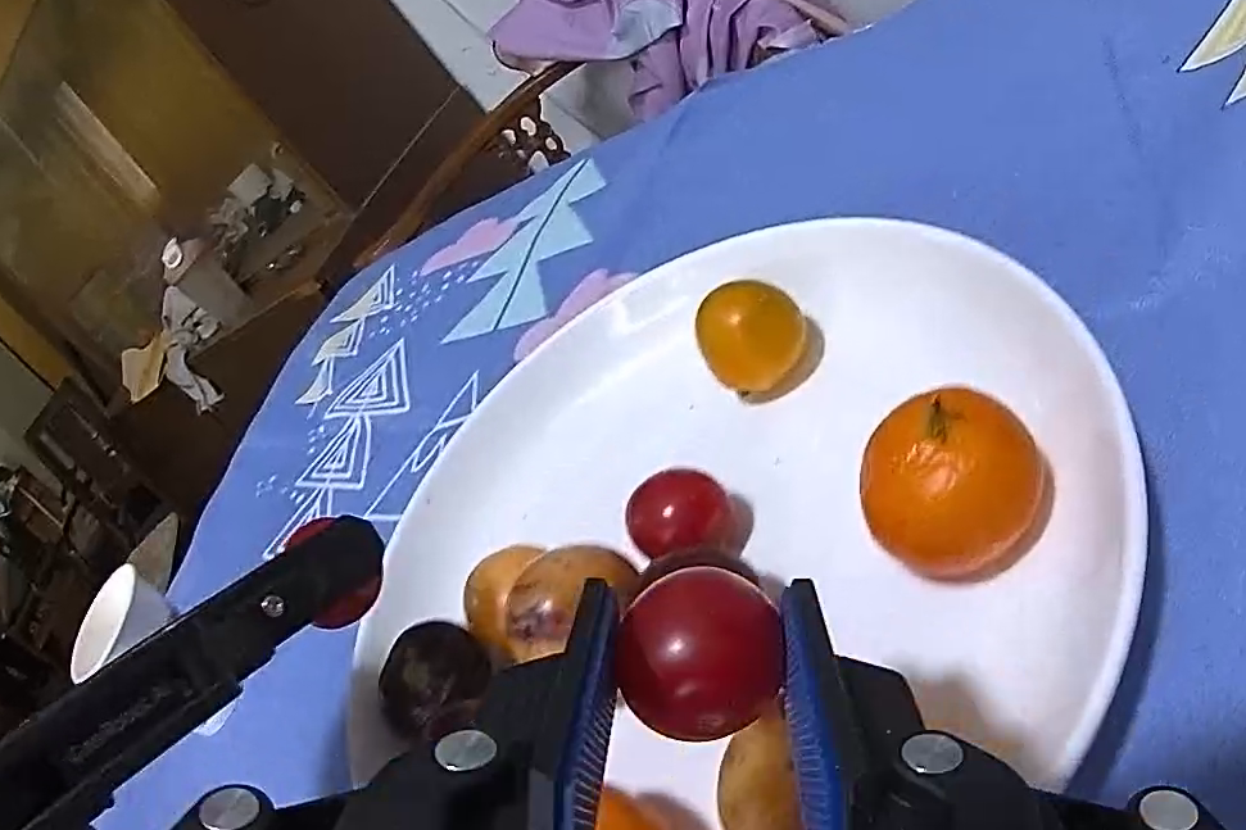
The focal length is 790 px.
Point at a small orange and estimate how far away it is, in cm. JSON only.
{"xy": [956, 481], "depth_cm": 17.4}
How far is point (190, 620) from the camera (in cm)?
12.8
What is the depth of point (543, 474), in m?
0.307
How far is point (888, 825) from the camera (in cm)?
6.8
